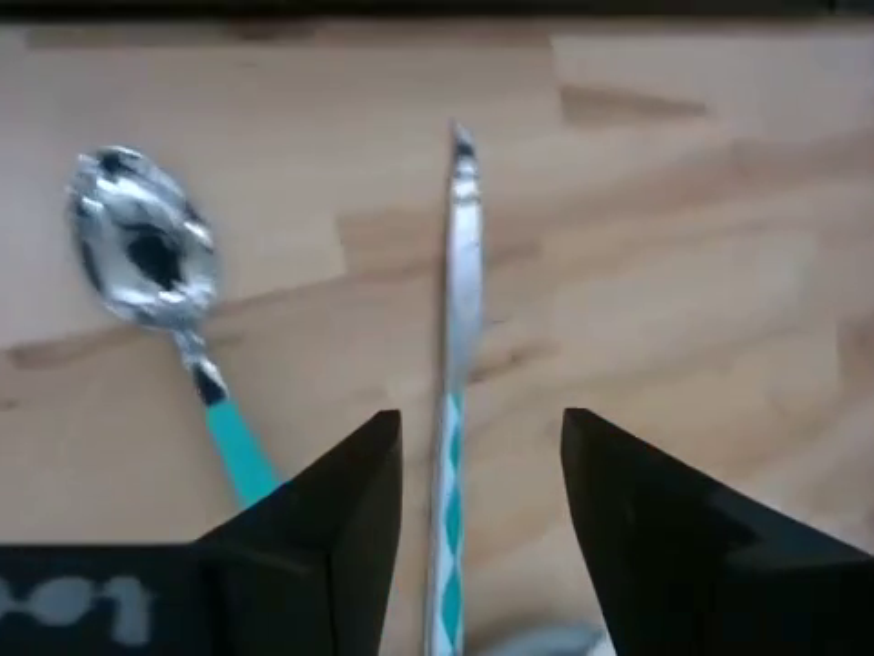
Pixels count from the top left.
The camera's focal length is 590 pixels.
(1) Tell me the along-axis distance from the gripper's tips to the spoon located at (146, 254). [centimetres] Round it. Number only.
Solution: 8
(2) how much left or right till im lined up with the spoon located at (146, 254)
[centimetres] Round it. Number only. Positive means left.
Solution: 10
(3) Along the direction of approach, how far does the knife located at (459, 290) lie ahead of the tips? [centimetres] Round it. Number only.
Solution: 14
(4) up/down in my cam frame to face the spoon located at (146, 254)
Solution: up
